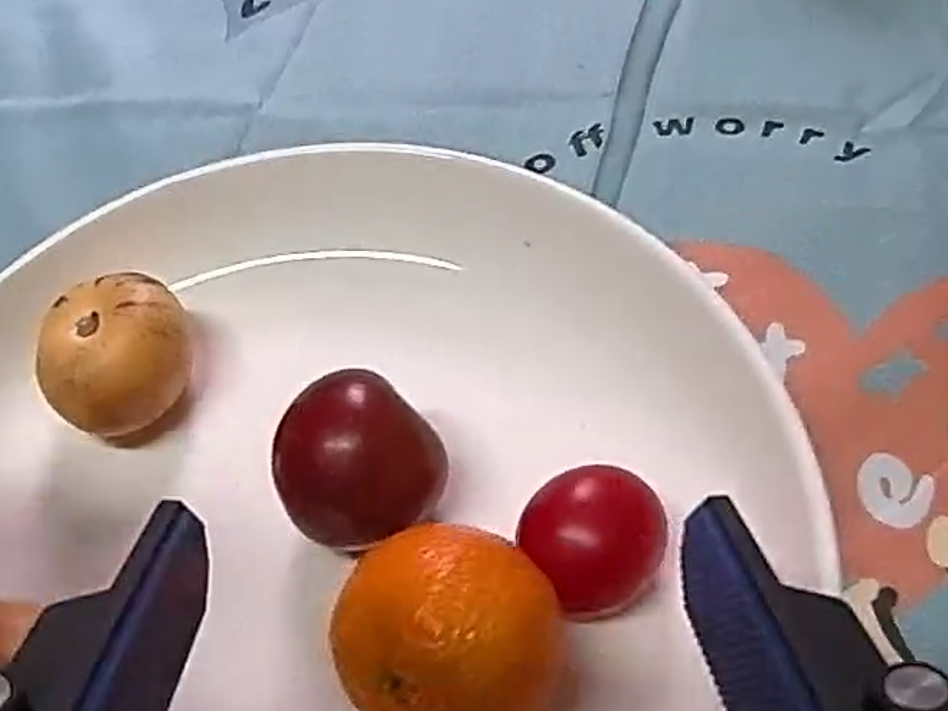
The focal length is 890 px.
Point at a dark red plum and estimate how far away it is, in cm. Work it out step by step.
Pixel: (355, 457)
Edge pixels: (280, 495), (427, 422)
Apparent size = √((427 - 280)² + (495 - 422)²) = 164 px
True size ≈ 3.7 cm
Depth = focal length × true size / apparent size = 890 × 3.7 / 164 = 20.1 cm
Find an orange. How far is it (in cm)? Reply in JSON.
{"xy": [445, 633], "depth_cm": 15.0}
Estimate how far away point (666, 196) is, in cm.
26.9
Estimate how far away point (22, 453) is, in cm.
23.9
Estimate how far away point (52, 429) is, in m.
0.243
